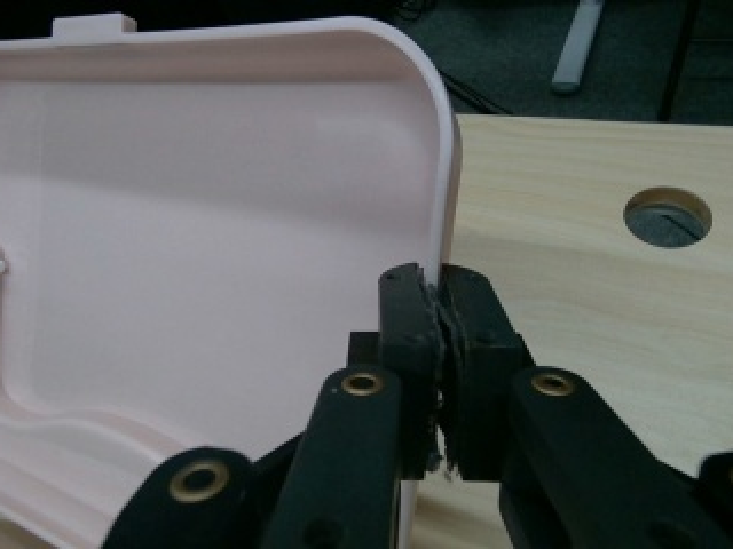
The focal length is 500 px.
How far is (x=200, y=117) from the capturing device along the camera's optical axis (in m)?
0.183

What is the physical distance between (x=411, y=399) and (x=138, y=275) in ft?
0.518

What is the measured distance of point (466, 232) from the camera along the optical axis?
1.117ft

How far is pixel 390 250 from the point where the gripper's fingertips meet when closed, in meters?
0.044

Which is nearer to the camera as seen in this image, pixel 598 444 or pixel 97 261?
pixel 598 444

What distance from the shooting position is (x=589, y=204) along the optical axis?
325 mm

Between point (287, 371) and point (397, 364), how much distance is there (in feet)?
0.333

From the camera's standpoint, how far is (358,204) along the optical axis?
6.27 inches

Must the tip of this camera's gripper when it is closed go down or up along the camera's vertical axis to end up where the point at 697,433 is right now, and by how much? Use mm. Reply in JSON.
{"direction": "down", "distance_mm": 70}

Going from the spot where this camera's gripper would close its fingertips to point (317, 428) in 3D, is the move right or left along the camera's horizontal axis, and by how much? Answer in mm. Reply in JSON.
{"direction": "left", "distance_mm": 19}

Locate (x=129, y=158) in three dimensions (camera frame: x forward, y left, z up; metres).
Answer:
(0.201, 0.094, 0.046)

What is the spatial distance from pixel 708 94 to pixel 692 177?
1.068 meters

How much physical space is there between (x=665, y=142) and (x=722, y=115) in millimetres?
998

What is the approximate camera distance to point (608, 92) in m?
1.254

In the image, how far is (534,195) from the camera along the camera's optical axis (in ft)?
1.121

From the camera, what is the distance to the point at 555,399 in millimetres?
67

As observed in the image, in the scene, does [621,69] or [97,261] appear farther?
[621,69]

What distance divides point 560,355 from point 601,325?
0.030 m

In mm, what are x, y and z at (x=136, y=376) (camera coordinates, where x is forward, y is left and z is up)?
(200, 91, -41)

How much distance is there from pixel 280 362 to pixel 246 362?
0.014 metres

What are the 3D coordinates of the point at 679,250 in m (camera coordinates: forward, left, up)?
(0.290, -0.188, 0.014)

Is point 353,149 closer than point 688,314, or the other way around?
point 353,149

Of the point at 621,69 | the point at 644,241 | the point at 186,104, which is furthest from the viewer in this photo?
the point at 621,69

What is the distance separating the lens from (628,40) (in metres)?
1.336

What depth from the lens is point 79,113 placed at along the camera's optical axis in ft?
0.682

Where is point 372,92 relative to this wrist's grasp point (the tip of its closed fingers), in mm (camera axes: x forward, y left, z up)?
(35, 12, 62)

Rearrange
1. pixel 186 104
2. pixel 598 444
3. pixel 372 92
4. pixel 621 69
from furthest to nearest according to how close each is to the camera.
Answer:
pixel 621 69
pixel 186 104
pixel 372 92
pixel 598 444
